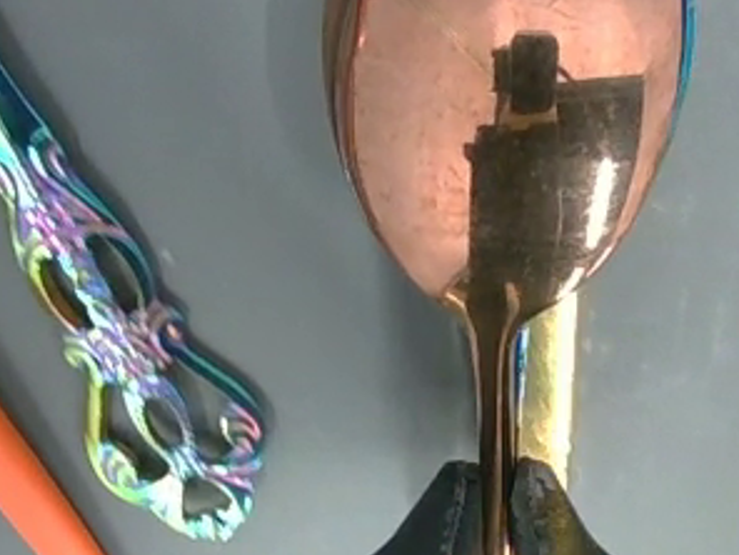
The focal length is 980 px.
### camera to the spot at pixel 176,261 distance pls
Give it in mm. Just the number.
134

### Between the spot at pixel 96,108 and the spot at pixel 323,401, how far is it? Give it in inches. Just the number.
2.0

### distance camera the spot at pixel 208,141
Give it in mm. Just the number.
127

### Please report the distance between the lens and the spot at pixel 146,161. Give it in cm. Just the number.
12.7

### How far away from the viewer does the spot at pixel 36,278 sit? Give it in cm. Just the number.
13.0

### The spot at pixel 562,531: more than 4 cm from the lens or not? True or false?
True.

